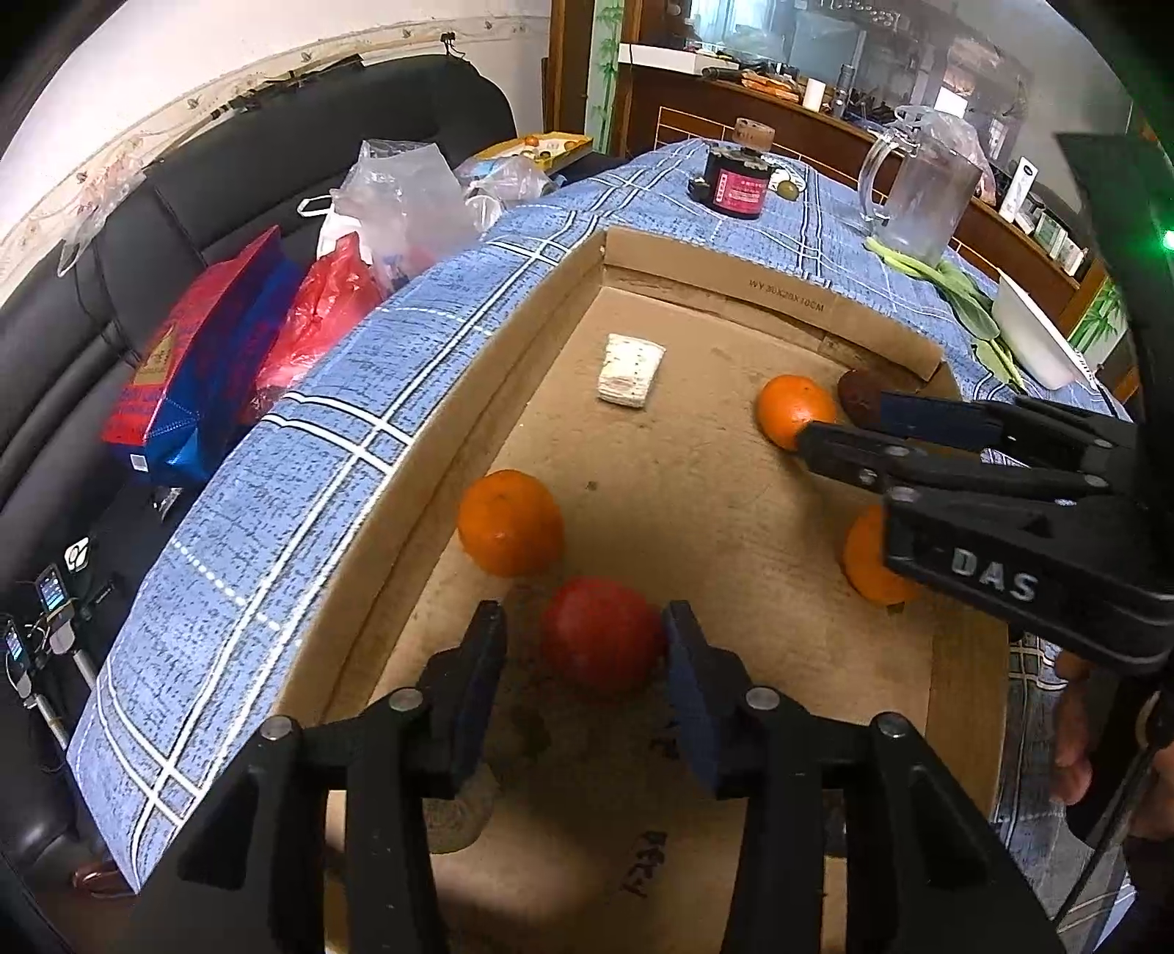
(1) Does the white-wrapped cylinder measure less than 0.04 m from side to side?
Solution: yes
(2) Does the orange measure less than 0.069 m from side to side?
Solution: yes
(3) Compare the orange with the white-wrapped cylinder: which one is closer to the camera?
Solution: the orange
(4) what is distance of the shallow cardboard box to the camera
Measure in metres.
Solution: 0.202 m
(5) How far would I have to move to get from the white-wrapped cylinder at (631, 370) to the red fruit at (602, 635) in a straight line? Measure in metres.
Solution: 0.097 m
